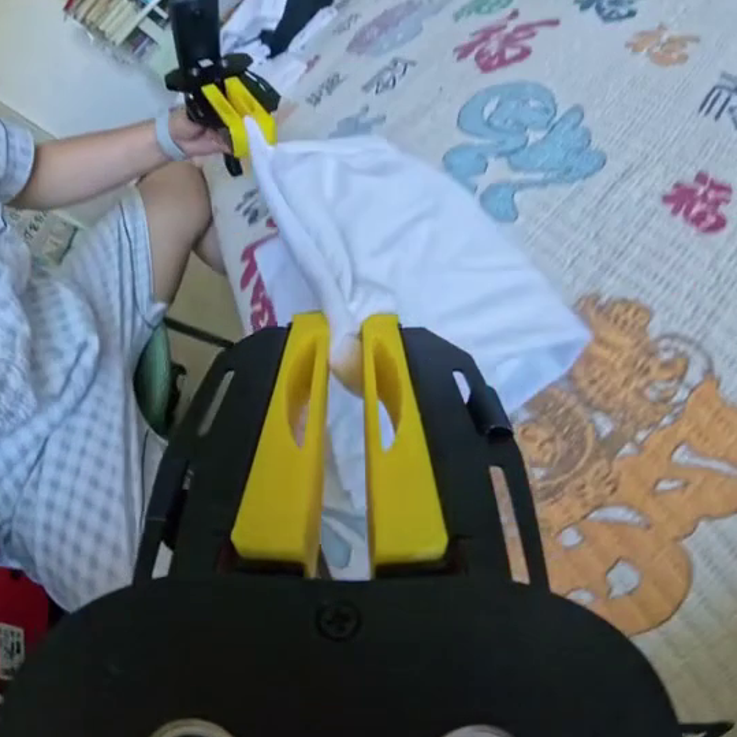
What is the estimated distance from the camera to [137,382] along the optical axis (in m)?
0.512

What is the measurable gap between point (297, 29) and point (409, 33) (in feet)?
1.189

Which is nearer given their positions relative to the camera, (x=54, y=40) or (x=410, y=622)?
(x=410, y=622)

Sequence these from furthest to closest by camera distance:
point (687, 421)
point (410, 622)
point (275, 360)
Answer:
point (687, 421) → point (275, 360) → point (410, 622)

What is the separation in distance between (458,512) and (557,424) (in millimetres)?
174

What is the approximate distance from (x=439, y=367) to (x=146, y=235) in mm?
637

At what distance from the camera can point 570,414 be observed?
0.211 metres

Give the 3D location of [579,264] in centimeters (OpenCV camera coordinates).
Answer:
(14.2, -6.6, 23.1)

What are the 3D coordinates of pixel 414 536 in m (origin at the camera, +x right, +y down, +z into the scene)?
(0.008, 0.030, 0.066)

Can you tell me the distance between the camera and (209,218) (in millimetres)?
673

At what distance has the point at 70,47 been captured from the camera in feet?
5.101

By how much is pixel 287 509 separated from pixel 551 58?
44.1cm

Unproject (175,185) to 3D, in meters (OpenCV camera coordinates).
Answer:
(-0.359, -0.336, 0.610)

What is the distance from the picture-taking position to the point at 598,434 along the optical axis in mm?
200

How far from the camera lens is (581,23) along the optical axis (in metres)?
0.270

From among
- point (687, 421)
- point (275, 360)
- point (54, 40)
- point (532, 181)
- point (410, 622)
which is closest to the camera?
point (410, 622)

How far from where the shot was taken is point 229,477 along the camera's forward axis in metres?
0.072

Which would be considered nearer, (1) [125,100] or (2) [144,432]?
(2) [144,432]

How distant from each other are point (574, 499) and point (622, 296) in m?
0.126

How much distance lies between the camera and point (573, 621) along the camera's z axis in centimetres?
4.8

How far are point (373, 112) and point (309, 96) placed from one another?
8.02 inches

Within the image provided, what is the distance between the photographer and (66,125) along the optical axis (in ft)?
6.537

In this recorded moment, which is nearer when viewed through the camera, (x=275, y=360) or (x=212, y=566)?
(x=212, y=566)
